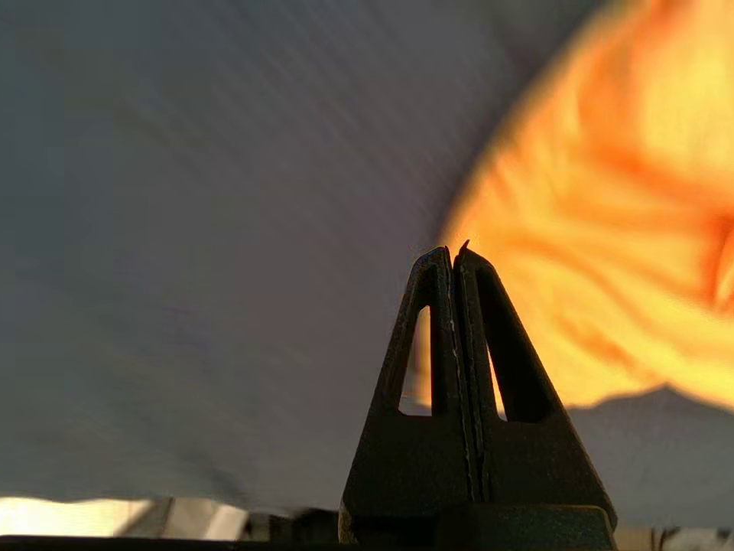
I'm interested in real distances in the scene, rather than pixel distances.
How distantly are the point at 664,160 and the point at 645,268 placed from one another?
0.050 meters

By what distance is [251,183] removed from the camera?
175mm

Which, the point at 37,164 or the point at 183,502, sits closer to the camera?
the point at 37,164

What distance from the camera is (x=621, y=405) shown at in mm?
238

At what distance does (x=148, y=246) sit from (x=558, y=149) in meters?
0.151

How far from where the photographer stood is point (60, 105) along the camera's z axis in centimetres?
15.7

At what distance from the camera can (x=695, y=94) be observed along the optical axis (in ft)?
0.591

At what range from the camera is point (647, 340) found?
219 mm

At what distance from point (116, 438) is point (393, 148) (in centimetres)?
15.4

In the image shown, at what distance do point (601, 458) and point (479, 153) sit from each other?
17.4 cm

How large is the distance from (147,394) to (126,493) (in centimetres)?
5.9

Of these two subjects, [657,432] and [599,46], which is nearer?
[599,46]

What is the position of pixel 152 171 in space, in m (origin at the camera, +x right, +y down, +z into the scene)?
(-0.070, -0.034, 0.167)

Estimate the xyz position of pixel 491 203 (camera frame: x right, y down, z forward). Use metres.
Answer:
(0.047, -0.027, 0.186)

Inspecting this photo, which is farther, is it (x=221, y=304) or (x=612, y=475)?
(x=612, y=475)

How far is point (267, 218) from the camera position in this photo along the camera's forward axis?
0.588ft

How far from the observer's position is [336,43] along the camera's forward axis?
0.168 metres

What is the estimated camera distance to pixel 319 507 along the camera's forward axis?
0.251 metres

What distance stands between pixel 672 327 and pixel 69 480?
272mm

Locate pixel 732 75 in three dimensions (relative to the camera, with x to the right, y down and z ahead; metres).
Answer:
(0.146, -0.080, 0.185)

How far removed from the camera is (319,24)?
0.544 feet
